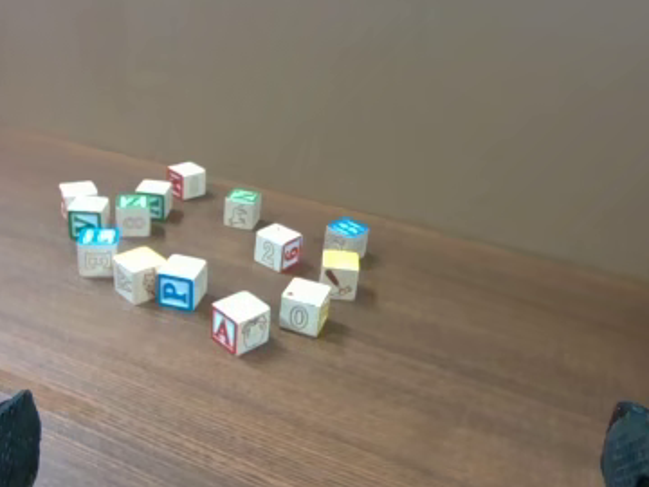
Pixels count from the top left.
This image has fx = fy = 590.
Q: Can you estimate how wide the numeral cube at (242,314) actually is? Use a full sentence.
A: To fit around the numeral cube at (242,314), the fingers should spread 3.8 centimeters.
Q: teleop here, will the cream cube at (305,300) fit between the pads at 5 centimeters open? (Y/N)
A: Y
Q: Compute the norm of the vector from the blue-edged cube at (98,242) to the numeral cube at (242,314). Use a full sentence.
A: The actual distance between the blue-edged cube at (98,242) and the numeral cube at (242,314) is close to 14.9 centimeters.
